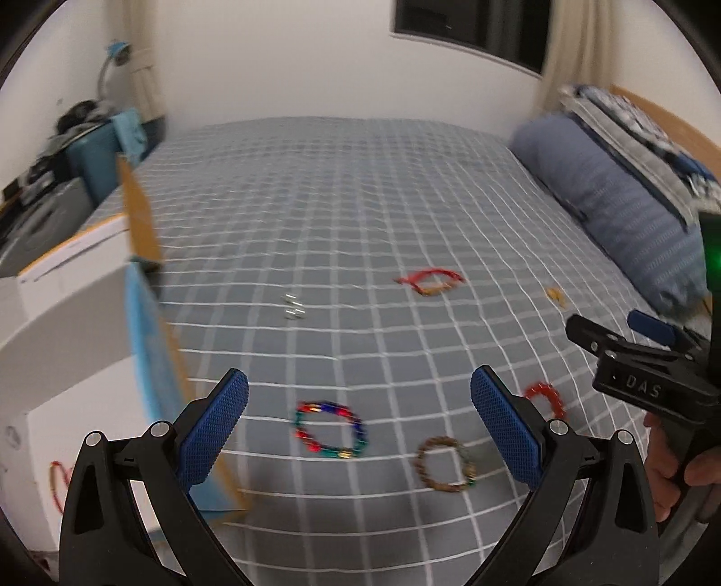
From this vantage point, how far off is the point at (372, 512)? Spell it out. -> eighteen centimetres
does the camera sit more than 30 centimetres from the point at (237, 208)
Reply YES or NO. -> YES
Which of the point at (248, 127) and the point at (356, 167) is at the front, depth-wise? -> the point at (356, 167)
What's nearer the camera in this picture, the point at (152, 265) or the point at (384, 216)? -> the point at (152, 265)
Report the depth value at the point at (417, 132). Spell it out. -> eighty-seven centimetres
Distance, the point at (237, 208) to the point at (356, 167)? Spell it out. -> thirty-five centimetres
